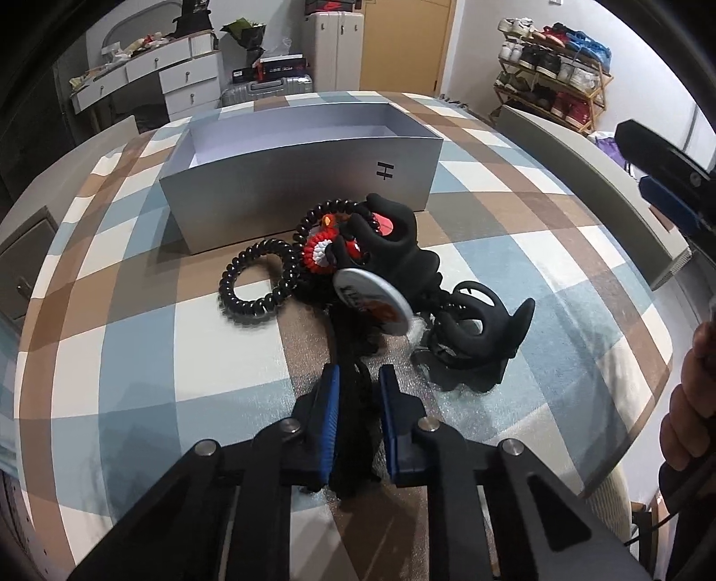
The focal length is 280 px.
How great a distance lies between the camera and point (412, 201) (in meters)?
0.194

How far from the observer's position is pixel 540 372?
135 mm

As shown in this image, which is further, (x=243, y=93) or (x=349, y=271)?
(x=243, y=93)

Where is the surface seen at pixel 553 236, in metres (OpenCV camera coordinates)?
(0.190, -0.068, 0.213)

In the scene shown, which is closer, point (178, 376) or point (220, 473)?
point (220, 473)

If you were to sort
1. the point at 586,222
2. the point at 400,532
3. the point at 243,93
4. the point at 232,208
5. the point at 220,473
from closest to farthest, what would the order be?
the point at 220,473, the point at 400,532, the point at 232,208, the point at 586,222, the point at 243,93

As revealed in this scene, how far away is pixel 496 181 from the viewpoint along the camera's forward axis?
0.258 meters

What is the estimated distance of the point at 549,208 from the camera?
24.4cm

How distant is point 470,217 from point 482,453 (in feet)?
0.637

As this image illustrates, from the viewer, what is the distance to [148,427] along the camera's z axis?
101mm

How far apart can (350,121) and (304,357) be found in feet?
0.684

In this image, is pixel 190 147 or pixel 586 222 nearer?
pixel 190 147

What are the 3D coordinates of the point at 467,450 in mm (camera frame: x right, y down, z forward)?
(30, 40, 64)

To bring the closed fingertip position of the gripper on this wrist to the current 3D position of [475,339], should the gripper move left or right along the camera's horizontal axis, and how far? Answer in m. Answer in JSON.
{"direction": "right", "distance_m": 0.052}

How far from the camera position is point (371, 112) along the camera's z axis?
20.7cm

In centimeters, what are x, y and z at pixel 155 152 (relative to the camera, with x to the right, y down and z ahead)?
(-30.7, -23.2, 28.2)

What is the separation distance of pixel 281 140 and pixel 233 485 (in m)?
0.247

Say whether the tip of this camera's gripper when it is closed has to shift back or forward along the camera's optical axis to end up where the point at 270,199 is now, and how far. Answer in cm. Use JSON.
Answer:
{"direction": "forward", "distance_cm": 2.7}

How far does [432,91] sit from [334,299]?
8.560ft

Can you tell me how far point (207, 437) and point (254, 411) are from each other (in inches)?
1.10

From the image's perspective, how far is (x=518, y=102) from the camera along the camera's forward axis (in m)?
1.103

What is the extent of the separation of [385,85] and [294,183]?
2.338m

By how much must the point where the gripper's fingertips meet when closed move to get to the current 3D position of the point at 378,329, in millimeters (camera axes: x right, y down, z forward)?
(11, -22, 13)

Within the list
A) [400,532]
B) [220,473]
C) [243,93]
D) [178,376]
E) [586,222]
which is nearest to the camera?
[220,473]

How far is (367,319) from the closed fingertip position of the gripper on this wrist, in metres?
0.029

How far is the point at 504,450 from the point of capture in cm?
6.2

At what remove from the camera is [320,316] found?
147mm
